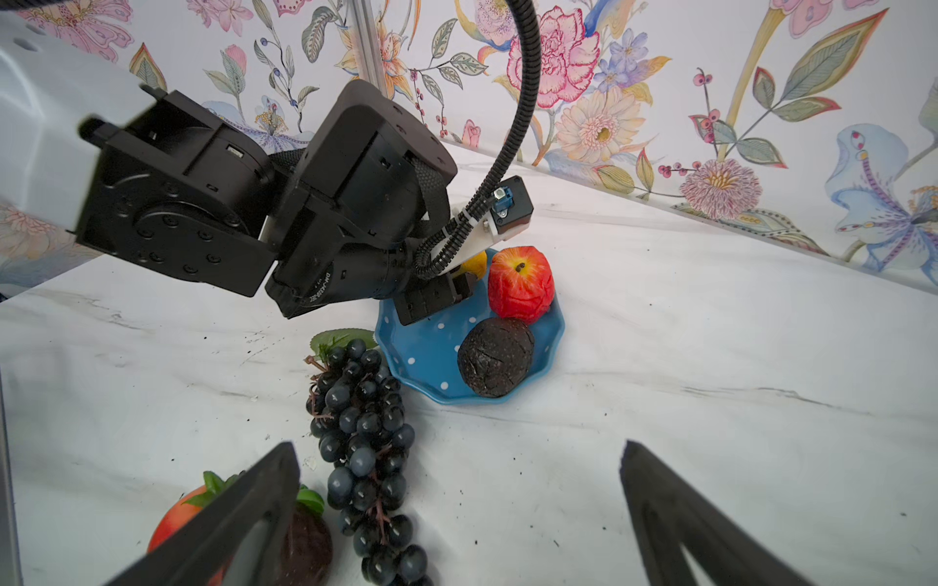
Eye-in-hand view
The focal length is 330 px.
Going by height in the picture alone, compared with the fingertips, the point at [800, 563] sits lower.
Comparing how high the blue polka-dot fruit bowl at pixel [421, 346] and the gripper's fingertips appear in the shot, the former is higher.
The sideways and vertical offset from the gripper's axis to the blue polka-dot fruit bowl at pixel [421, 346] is 40 mm to the left and 123 mm down.
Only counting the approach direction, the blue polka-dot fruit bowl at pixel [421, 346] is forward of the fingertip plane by 216 mm.
